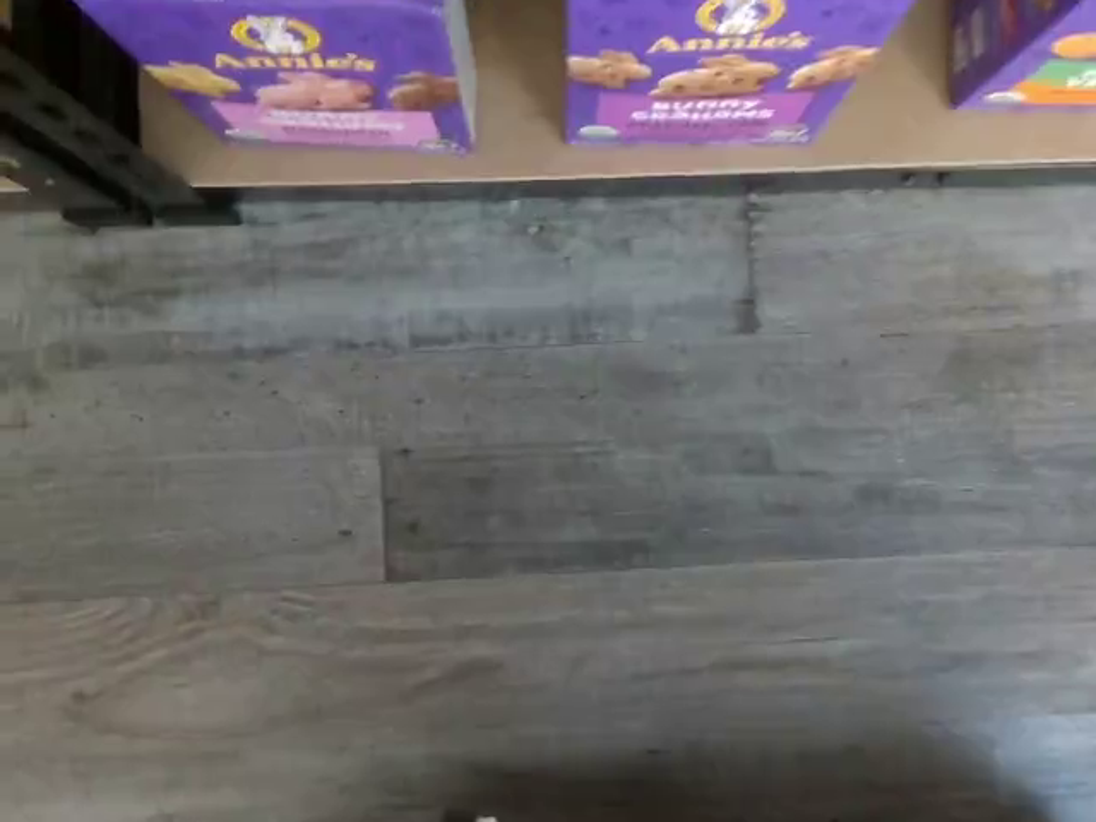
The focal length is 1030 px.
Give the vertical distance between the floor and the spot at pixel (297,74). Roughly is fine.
201mm
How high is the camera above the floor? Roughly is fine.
642mm
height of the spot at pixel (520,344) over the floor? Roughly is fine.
0mm
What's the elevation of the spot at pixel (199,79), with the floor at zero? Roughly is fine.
191mm
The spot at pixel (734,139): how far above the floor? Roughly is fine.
88mm
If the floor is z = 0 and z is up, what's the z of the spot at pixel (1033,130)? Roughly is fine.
69mm
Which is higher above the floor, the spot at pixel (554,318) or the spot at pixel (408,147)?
The spot at pixel (408,147)
